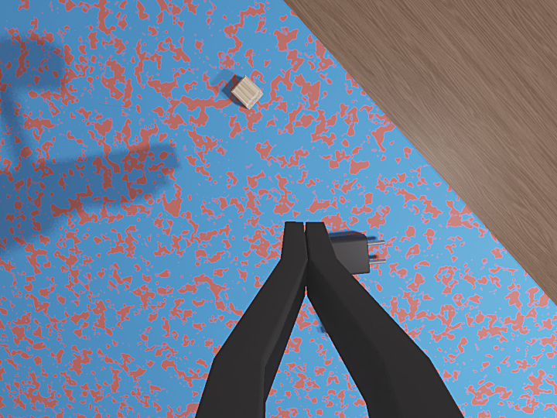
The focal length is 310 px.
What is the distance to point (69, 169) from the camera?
0.315 metres

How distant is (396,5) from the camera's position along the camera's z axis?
1.058 metres

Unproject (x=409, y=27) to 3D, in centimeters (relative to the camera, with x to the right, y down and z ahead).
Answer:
(45.1, -62.4, 106.7)

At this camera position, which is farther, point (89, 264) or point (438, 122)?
point (438, 122)

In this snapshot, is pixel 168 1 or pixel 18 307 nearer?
pixel 168 1

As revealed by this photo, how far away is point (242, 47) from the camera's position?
0.284 metres

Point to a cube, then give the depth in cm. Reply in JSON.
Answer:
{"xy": [247, 92], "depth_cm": 27.2}

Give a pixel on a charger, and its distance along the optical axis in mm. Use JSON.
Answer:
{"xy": [355, 252], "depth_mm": 292}

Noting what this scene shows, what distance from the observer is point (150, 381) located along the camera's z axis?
0.350 meters

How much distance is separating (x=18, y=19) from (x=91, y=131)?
0.392ft

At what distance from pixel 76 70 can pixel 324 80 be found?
236 millimetres

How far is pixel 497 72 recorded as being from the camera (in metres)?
1.072

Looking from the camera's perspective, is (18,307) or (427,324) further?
(18,307)

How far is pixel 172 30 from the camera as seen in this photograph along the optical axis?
11.23 inches

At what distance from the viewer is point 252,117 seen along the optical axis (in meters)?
0.294

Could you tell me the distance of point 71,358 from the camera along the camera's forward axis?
0.352 metres

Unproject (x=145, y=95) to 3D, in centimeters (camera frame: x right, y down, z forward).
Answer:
(-12.7, -10.8, 29.7)

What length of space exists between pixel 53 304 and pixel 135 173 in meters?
0.179

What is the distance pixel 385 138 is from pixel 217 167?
16.2 centimetres
